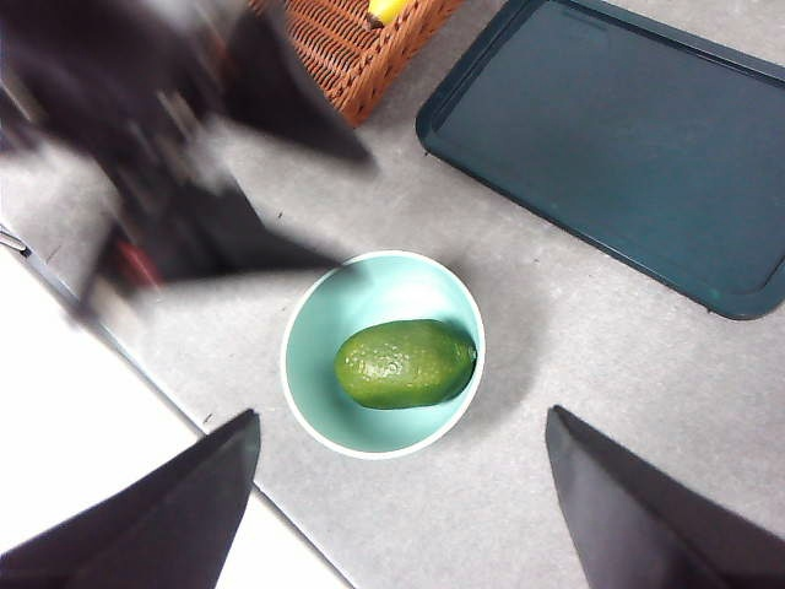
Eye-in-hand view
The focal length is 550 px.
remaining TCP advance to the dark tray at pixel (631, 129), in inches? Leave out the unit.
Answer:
11.2
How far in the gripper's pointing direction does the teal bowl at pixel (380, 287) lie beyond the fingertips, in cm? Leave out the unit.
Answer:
23.5
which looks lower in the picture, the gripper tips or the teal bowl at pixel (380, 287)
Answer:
the gripper tips
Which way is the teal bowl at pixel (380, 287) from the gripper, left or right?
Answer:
left
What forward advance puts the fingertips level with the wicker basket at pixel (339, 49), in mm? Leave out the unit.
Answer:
391
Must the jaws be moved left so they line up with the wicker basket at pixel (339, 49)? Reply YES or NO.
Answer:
YES
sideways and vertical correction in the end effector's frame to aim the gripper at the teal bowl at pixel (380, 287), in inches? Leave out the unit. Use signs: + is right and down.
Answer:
[-0.6, 2.2]
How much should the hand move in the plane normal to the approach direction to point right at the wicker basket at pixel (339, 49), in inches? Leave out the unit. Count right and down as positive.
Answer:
[-2.0, -3.7]
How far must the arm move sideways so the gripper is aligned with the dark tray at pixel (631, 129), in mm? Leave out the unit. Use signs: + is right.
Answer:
154
